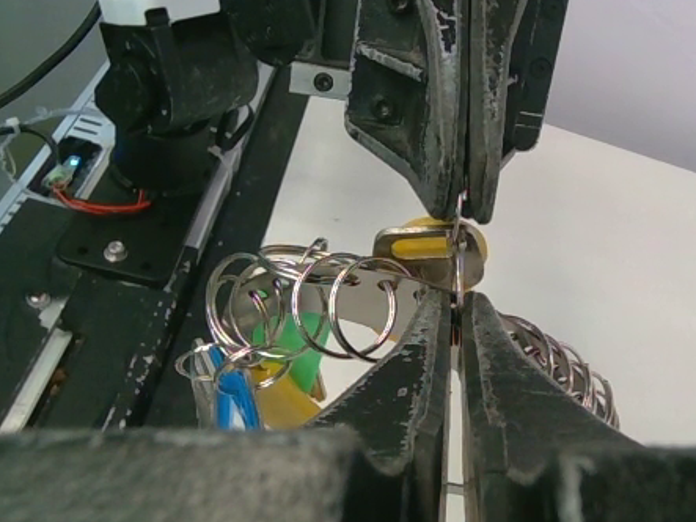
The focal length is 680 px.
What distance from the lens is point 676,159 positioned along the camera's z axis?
0.803 meters

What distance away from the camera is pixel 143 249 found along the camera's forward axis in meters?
0.485

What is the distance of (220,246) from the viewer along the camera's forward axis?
20.46 inches

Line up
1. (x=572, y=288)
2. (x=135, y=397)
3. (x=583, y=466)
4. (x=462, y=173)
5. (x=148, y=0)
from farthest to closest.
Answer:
1. (x=572, y=288)
2. (x=135, y=397)
3. (x=148, y=0)
4. (x=462, y=173)
5. (x=583, y=466)

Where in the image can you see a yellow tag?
[289, 404]

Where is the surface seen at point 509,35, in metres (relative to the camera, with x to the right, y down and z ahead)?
(0.037, -0.052, 0.149)

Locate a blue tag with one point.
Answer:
[238, 395]

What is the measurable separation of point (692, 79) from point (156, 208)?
1.962 feet

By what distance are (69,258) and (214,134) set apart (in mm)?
131

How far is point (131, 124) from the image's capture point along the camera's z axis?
0.441 m

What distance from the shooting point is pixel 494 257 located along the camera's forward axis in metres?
0.569

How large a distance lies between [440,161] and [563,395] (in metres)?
0.066

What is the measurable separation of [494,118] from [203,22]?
12.44 inches

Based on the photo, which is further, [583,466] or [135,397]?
[135,397]

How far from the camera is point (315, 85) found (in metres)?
0.213

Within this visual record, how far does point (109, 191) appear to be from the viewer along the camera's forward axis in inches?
20.03

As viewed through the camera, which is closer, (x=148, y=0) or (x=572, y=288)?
(x=148, y=0)

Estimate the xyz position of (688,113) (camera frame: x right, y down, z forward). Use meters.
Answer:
(0.411, -0.177, 0.753)

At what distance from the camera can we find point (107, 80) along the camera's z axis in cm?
43.8
